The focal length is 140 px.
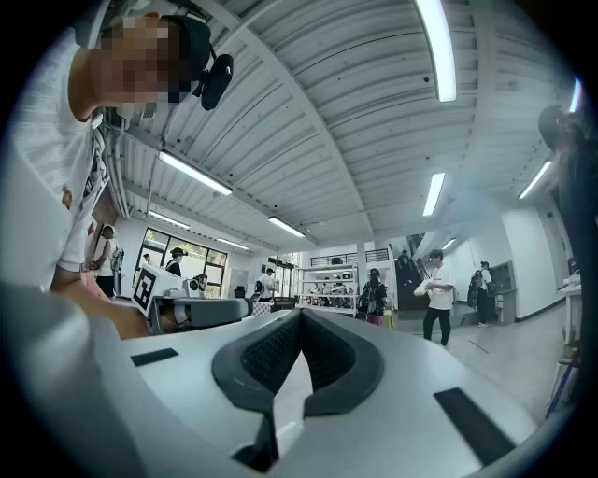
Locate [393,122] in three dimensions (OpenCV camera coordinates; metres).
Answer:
(1.125, -1.424, 1.249)

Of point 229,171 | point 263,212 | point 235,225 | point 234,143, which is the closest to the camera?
point 234,143

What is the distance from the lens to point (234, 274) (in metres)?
5.534

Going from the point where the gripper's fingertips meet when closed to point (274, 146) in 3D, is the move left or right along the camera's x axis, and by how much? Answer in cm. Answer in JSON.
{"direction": "left", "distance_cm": 37.9}

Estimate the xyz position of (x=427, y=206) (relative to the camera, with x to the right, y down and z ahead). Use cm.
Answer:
(220.5, -56.5, 196.5)

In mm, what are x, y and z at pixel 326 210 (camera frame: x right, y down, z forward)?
(567, -652, 3173)

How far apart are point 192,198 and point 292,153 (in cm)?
266.3

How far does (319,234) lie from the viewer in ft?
14.925

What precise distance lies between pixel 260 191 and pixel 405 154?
259.6cm

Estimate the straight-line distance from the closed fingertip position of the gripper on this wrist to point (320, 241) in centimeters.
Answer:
488.4

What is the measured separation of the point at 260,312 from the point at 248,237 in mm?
2634

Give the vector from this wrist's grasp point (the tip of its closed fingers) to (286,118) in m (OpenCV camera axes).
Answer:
(-0.178, -1.499, 1.272)

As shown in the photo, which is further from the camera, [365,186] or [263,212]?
[263,212]

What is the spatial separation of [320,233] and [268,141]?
3.193 m

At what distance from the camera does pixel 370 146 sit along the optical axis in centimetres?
163.3

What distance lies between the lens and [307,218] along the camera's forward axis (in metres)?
3.580

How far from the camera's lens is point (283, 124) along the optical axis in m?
1.455

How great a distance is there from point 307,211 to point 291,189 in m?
0.794

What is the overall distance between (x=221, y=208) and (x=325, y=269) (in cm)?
343.7

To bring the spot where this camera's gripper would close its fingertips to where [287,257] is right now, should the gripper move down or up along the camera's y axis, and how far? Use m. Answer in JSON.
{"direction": "down", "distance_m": 0.743}

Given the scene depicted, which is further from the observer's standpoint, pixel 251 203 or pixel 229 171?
pixel 251 203

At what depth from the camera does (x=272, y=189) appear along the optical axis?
260.4cm

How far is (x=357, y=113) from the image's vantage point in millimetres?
1253

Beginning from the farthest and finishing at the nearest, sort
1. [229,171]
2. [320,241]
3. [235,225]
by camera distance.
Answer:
[320,241] → [235,225] → [229,171]

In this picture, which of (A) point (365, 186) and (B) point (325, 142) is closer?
(B) point (325, 142)

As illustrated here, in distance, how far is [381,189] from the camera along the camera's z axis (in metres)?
2.383

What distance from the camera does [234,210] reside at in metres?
3.276
